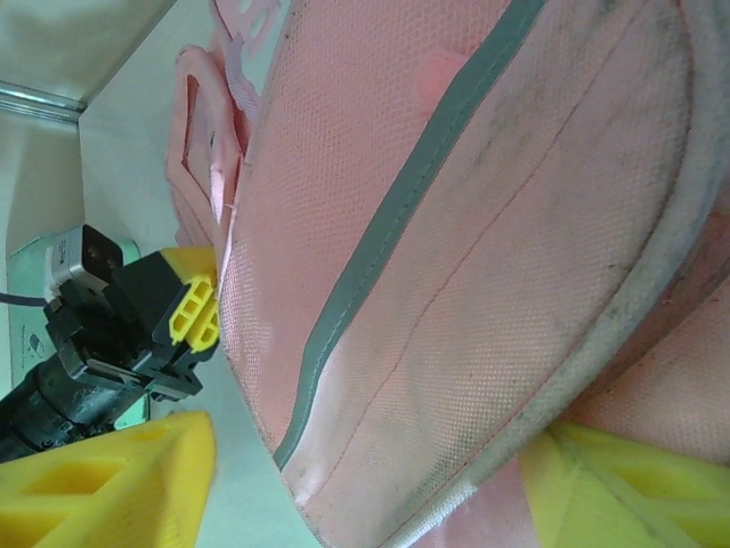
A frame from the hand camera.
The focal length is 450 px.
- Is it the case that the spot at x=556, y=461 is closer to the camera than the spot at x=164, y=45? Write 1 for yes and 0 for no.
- 1
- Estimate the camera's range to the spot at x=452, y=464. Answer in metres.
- Depth: 0.092 m.
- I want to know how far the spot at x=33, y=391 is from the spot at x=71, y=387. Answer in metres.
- That's roughly 0.024 m.
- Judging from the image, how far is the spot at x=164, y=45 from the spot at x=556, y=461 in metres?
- Roughly 0.576 m in a straight line.
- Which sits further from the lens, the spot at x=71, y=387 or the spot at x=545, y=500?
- The spot at x=71, y=387 is the more distant one.
